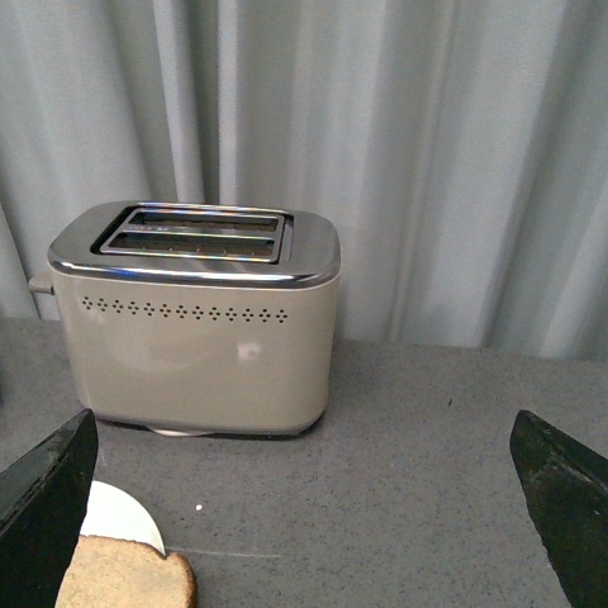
point-to-point distance the bread near (113,573)–the toaster near (196,309):
7.8 inches
the toaster near (196,309) est. width:
9.2 inches
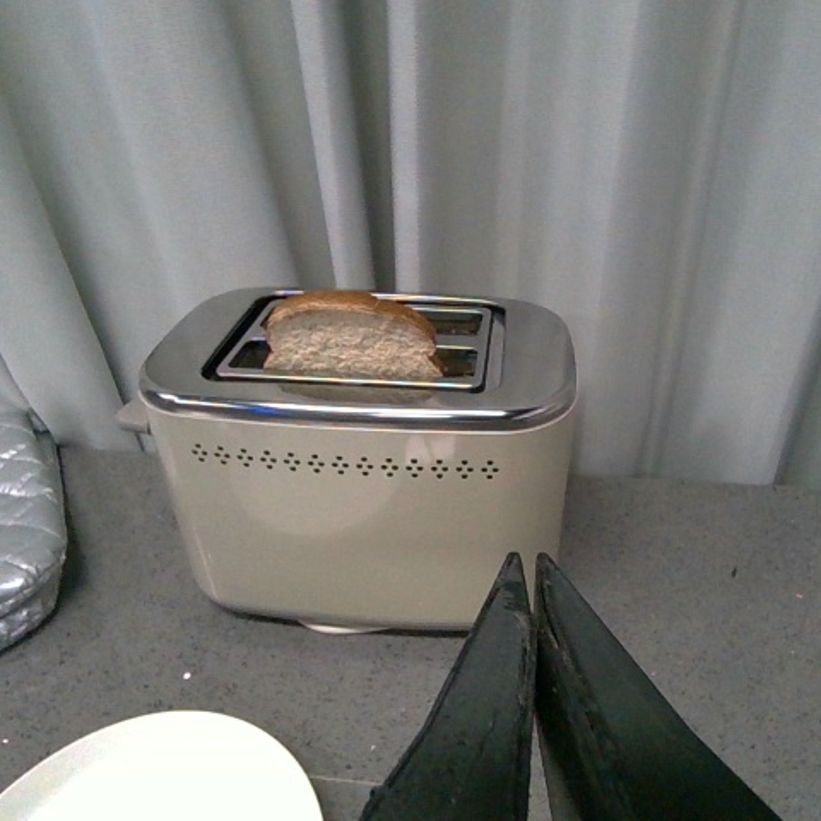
point-to-point distance the plate near (177,765)–the bread near (353,334):
10.1 inches
